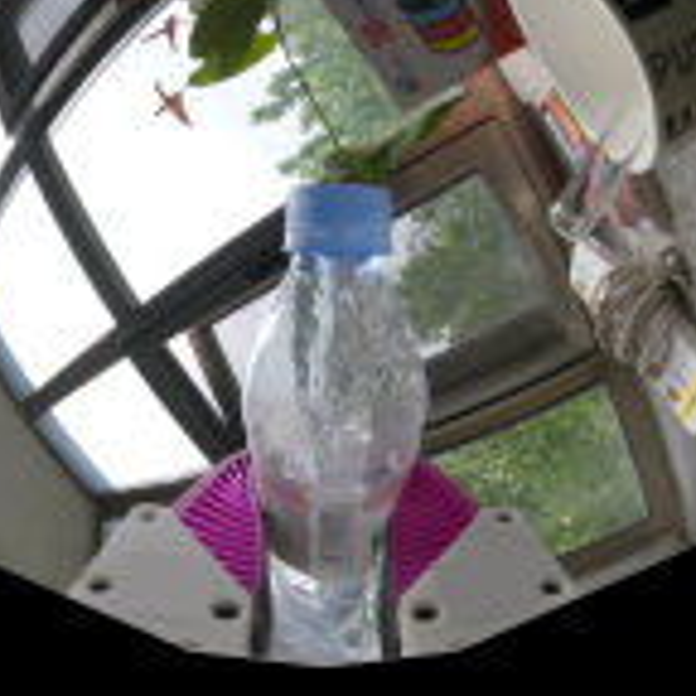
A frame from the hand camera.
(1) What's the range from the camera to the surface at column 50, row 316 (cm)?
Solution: 128.2 centimetres
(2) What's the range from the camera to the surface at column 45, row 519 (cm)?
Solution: 151.0 centimetres
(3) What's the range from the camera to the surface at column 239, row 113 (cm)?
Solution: 82.0 centimetres
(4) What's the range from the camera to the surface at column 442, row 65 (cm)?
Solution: 42.3 centimetres
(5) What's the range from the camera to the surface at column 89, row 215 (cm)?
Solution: 103.1 centimetres
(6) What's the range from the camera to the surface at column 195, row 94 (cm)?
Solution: 81.2 centimetres
